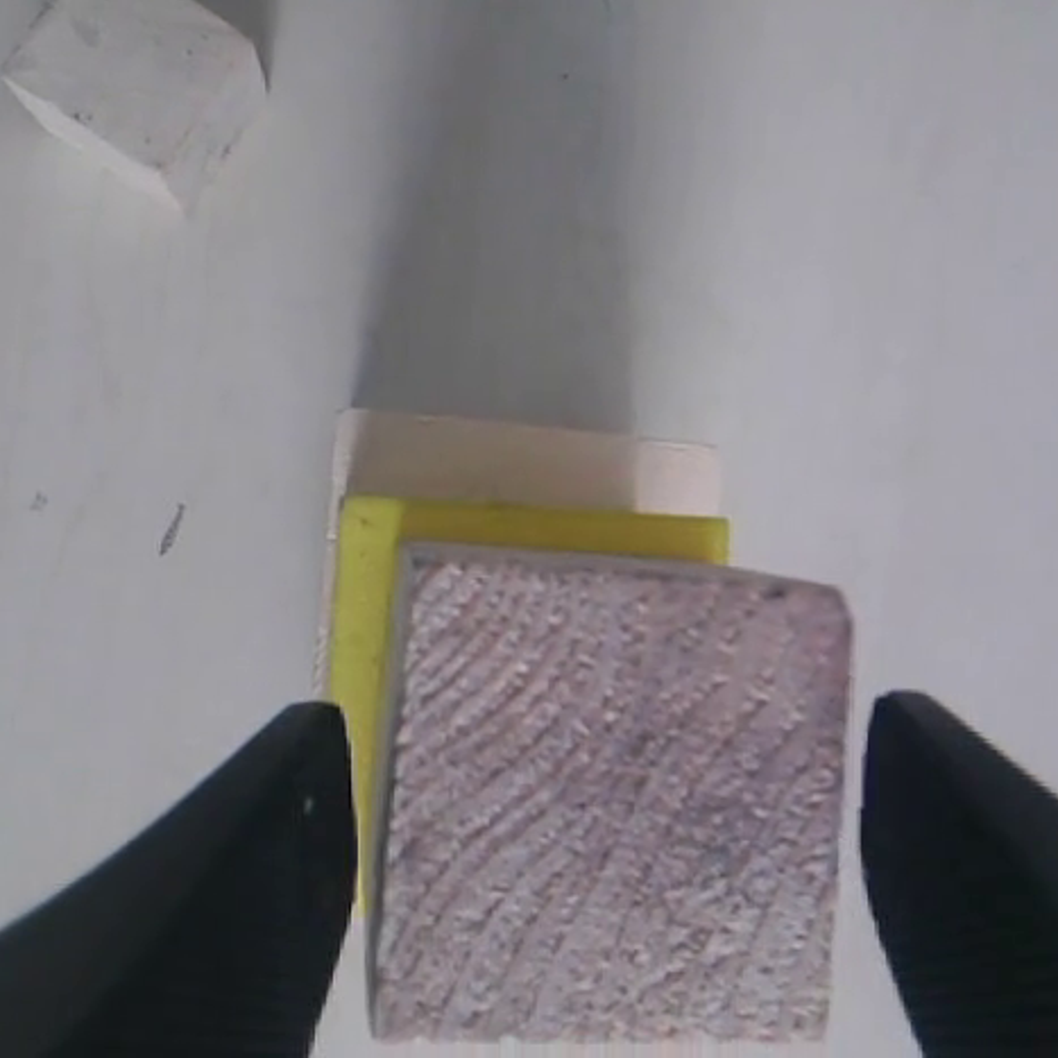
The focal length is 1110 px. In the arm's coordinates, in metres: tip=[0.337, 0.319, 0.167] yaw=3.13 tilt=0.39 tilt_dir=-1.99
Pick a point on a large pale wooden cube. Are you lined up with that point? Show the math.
Large pale wooden cube: pixel (128, 71)
Spot straight below the gripper: (609, 783)
Error right in the image ≈ -0.083 m
Error up in the image ≈ 0.122 m
Image right, in the arm's axes = (cos(yaw), sin(yaw)) = (cos(3.13), sin(3.13)) = (-1.000, 0.012)
Image up, in the arm's axes = (-sin(yaw), cos(yaw)) = (-0.012, -1.000)
Move = error right · image right + error up · image up = -0.083 · (-1.000, 0.012) + 0.122 · (-0.012, -1.000) = (0.082, -0.123) m
Target = tip + move = (0.337, 0.319) + (0.082, -0.123) = (0.419, 0.196) m
Distance to move = √(0.082² + (-0.123)²) = 0.148 m
Lined up (within 0.02 m)? 0.148 ≥ 0.02, so no
